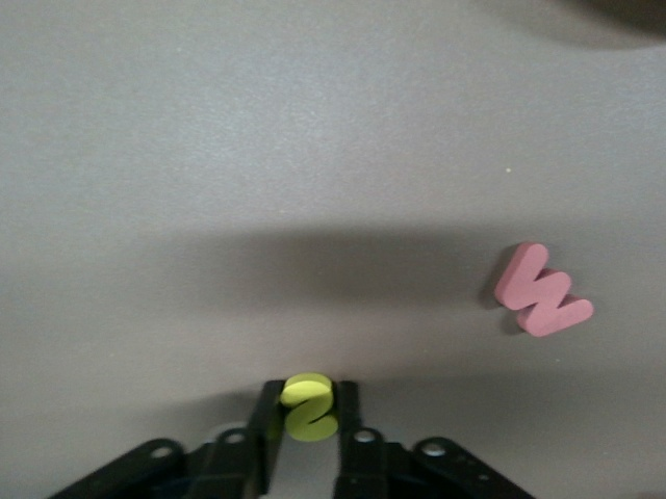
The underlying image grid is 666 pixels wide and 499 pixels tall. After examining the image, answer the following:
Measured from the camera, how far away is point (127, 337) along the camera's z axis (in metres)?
0.150

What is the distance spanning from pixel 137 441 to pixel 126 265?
7.0cm

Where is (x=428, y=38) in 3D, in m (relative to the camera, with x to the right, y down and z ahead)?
(0.031, -0.073, 0.136)

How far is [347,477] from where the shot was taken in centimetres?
9.2

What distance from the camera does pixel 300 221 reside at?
0.476 ft

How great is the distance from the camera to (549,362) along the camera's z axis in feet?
0.510

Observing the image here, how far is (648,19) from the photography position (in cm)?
13.7

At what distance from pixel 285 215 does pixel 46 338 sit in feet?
0.333

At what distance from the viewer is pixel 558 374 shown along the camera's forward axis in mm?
156

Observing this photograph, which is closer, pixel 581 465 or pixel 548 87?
pixel 548 87

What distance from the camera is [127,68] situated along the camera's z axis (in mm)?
136

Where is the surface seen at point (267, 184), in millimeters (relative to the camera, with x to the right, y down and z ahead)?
(-24, -25, 143)

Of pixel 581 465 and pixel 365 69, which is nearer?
pixel 365 69

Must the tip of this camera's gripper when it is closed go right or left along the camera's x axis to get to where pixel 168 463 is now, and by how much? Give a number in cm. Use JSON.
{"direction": "left", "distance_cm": 3.4}

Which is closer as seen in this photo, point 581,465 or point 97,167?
point 97,167

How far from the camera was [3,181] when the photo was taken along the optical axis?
141mm

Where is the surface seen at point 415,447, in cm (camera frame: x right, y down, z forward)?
(2.3, 5.5, 11.4)

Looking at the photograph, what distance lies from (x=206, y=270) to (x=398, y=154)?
81 millimetres

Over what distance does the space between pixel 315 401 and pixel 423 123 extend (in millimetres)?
107

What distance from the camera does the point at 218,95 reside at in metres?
0.138

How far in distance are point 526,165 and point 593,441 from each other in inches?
4.51

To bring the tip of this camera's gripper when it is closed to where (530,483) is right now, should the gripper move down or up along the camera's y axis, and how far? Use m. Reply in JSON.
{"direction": "down", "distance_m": 0.032}

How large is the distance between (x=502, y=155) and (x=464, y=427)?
0.106m

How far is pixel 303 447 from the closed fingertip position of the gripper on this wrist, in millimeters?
16

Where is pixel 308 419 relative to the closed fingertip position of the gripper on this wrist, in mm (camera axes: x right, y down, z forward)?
(0, -1, -15)
